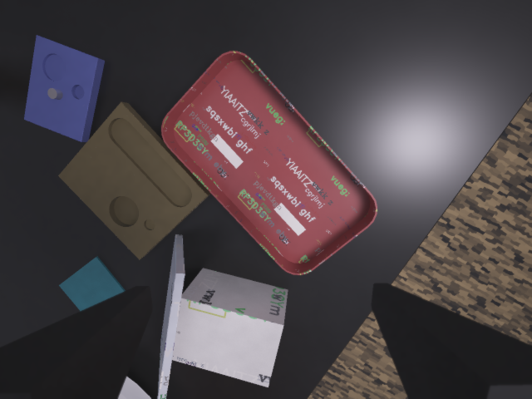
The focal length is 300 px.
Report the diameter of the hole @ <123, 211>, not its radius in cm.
3.6 centimetres
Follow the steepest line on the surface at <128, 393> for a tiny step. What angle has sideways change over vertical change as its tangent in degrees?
71°
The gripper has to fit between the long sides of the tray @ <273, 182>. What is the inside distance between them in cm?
11.5 centimetres
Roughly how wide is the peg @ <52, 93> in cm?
1.1 centimetres
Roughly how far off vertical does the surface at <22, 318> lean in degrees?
90°
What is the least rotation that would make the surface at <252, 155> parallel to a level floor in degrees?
0°
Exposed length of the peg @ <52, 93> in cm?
0.8 centimetres
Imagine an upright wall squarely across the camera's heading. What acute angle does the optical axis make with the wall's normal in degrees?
76°
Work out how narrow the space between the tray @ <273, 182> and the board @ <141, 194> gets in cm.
0.9 centimetres
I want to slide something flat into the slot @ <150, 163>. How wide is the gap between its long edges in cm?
2.9 centimetres
